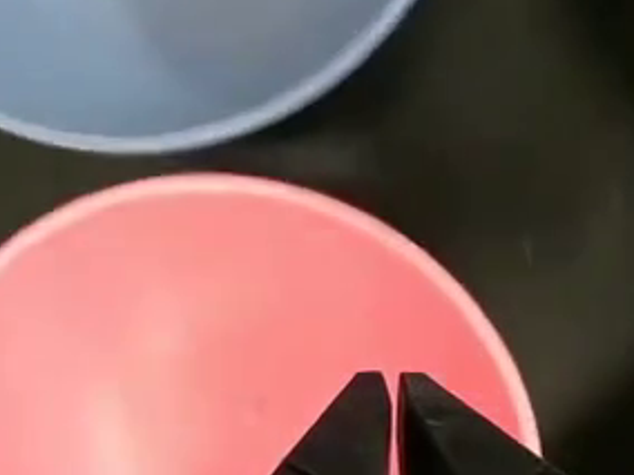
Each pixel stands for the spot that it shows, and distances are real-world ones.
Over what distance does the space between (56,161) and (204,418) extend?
9.5 cm

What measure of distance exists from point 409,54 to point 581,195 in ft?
0.220

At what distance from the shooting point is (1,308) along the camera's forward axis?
18.9cm

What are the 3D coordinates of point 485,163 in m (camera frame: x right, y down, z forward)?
(0.051, -0.022, 0.222)

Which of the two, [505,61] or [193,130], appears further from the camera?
[505,61]

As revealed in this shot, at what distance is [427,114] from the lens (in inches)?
8.77

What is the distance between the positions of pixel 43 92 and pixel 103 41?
3.6 cm

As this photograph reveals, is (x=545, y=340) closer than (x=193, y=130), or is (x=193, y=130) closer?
(x=193, y=130)

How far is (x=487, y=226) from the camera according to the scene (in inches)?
8.83

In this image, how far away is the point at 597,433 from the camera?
0.744ft

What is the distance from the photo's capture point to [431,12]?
0.220m

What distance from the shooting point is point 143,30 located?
22.0cm

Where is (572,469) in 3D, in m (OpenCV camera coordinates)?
(0.083, 0.075, 0.229)

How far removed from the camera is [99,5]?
21.9 cm

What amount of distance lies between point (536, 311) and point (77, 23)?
162 mm

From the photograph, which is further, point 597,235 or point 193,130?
point 597,235

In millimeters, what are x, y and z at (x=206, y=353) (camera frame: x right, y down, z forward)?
(-35, 37, 233)

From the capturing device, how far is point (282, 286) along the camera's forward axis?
0.218m

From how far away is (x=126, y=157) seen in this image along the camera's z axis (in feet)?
0.767
